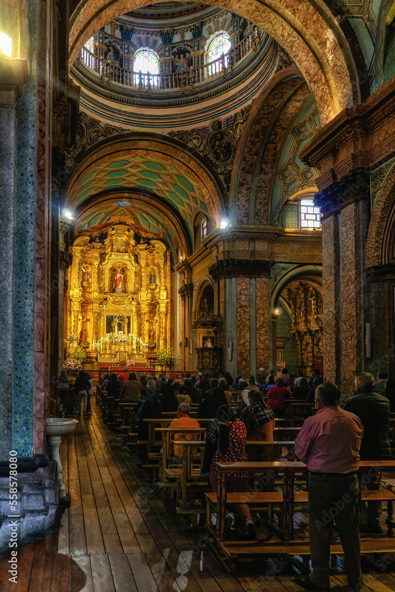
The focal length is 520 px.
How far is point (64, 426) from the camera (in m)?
5.398
